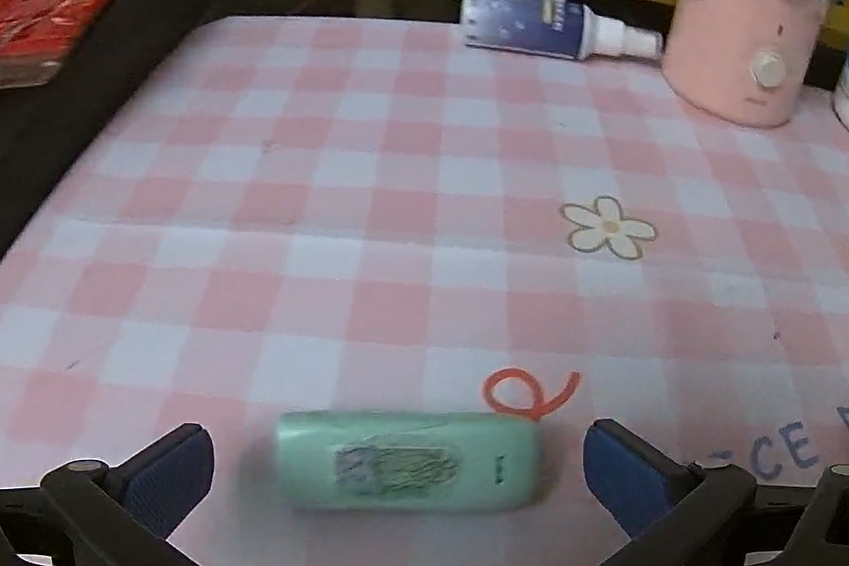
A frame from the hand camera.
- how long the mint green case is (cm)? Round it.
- About 6 cm
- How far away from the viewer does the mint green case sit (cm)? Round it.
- About 15 cm
